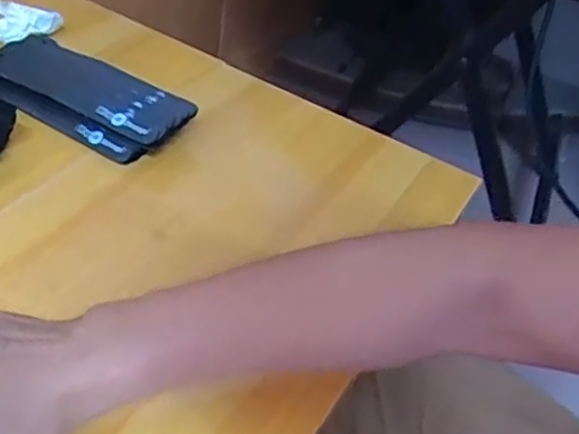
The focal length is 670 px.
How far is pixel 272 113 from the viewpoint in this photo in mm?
678

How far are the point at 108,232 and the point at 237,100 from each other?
0.715 feet

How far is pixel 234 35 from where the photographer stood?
147.8 centimetres

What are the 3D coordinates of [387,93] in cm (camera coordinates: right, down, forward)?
(22.9, -29.1, 158.5)

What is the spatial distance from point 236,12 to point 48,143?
900 mm

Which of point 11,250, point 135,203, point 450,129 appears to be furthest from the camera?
point 450,129

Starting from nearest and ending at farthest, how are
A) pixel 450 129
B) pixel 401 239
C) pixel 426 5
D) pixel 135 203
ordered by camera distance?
pixel 401 239
pixel 135 203
pixel 426 5
pixel 450 129

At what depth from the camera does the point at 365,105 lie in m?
1.63

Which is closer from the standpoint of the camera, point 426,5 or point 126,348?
point 126,348

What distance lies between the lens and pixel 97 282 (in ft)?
1.61

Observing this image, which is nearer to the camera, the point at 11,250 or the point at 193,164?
the point at 11,250

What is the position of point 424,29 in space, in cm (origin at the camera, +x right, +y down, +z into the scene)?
(27.7, -38.9, 139.4)

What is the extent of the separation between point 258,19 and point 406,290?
1152mm

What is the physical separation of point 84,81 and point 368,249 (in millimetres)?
364

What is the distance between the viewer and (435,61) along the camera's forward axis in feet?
4.92

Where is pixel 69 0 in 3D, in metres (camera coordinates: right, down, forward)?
(-0.253, -0.250, 0.749)

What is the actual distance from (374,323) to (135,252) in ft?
0.70

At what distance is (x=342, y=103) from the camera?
1.62 meters

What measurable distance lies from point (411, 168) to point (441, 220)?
0.183ft

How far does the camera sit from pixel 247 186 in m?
0.62

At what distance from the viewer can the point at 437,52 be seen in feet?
4.83

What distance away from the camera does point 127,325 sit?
14.51 inches
